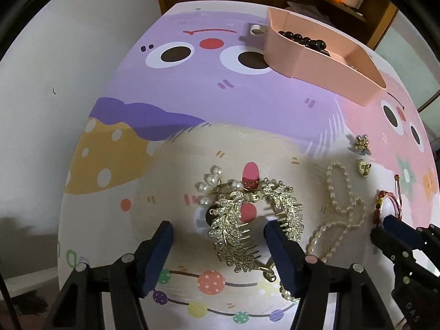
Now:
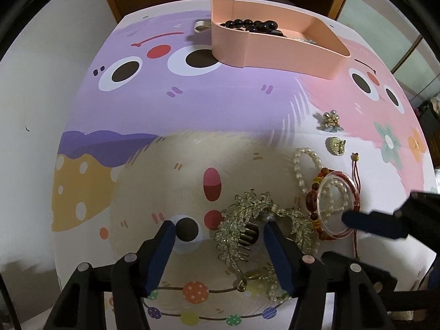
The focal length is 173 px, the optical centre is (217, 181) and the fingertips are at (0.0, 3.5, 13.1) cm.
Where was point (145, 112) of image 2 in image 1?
[194, 96]
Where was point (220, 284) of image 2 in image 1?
[239, 277]
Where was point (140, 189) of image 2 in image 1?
[177, 168]
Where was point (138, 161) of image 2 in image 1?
[179, 140]
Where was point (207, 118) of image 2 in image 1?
[254, 116]
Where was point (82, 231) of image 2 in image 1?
[101, 199]
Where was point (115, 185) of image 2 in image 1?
[150, 159]
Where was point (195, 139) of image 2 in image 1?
[240, 133]
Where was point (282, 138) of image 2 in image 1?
[318, 150]
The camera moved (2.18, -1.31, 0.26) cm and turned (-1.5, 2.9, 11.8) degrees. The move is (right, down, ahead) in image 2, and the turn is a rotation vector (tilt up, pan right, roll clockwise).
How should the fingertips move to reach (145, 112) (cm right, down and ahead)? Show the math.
Same point in image 1: (194, 96)
Lens distortion: too large to triangulate
Depth ~ 14.8 cm
Right of the camera ~ -6.9 cm
Down from the camera ~ -6.6 cm
Offset = (right, down, depth) - fingertips = (-6.9, -6.6, 14.8) - (0.0, 3.5, 13.1) = (-6.9, -10.1, 1.7) cm
Would closing now pinch that exact spot? no
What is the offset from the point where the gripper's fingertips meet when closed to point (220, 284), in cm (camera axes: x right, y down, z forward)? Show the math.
Same point in image 1: (239, 277)
Lens distortion: too large to triangulate
Depth ~ 11.5 cm
Right of the camera ~ 0.3 cm
Down from the camera ~ 7.8 cm
Offset = (right, down, depth) - fingertips = (0.3, 7.8, 11.5) - (0.0, 3.5, 13.1) = (0.3, 4.3, -1.6) cm
Would closing now pinch that exact spot? no
